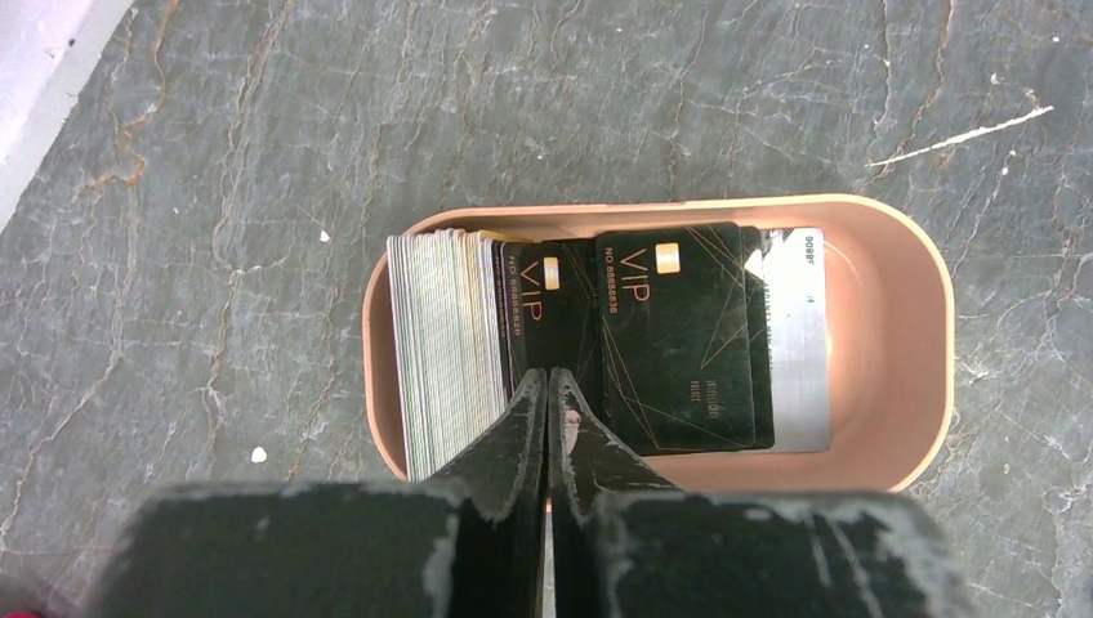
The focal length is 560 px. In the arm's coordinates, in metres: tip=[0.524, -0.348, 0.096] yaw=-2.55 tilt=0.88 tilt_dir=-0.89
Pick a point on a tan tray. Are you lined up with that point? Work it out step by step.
Tan tray: at (889, 286)
Spot straight below the gripper: (571, 356)
Offset right in the picture ~ 0.117 m
Offset up in the picture ~ 0.026 m
Picture right, in the arm's axes = (cos(yaw), sin(yaw)) = (cos(-2.55), sin(-2.55)) = (-0.830, -0.558)
Picture up, in the arm's axes = (-sin(yaw), cos(yaw)) = (0.558, -0.830)
Move = offset right * picture right + offset up * picture up = 0.117 * (-0.830, -0.558) + 0.026 * (0.558, -0.830) = (-0.083, -0.087) m
Target = tip + move = (0.524, -0.348) + (-0.083, -0.087) = (0.441, -0.435) m
Distance to move = sqrt((-0.083)**2 + (-0.087)**2) = 0.120 m
Lined up (within 0.02 m)? 0.120 >= 0.02, so no
